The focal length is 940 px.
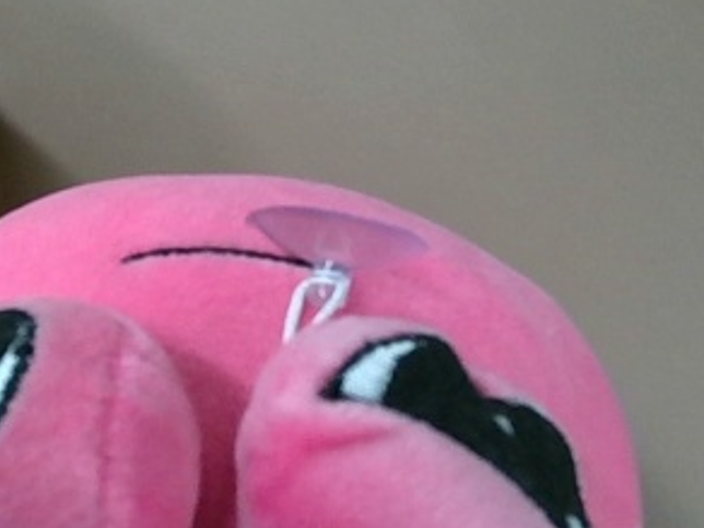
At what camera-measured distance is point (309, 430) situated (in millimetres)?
100

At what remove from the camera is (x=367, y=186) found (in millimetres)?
445

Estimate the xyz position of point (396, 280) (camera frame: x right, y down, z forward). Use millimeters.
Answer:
(7, 3, 156)

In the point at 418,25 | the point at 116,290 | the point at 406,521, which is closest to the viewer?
the point at 406,521

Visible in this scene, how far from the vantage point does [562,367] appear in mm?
178

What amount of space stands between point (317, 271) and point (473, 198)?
301 mm

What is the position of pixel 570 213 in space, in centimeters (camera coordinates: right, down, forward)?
(10.0, -2.2, 44.0)

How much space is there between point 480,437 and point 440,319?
0.168 feet

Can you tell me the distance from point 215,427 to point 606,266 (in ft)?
1.124

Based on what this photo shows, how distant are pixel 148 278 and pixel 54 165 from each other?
332 mm

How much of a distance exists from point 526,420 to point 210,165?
35.0 centimetres

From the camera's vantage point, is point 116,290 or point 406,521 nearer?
point 406,521

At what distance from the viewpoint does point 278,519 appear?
0.095 m

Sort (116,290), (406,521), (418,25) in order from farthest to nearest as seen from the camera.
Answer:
(418,25) → (116,290) → (406,521)

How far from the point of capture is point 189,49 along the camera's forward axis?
17.40 inches

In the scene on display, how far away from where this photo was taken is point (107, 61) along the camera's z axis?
445 mm

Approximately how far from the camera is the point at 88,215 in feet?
0.516

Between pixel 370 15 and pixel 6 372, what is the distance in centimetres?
35.7

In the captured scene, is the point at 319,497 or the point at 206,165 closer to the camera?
the point at 319,497

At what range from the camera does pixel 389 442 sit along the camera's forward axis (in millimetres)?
98

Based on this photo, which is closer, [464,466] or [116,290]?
[464,466]

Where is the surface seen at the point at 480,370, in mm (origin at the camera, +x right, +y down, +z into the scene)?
(18, 15, 131)

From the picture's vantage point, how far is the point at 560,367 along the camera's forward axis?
17.6cm
